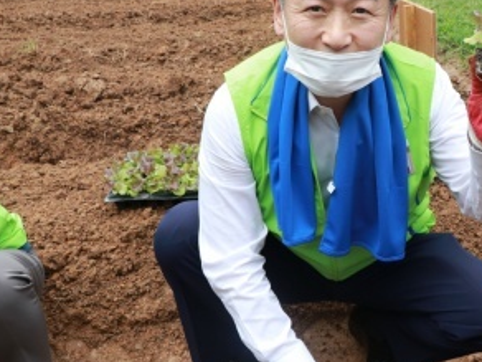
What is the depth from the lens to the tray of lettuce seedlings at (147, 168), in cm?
329.1
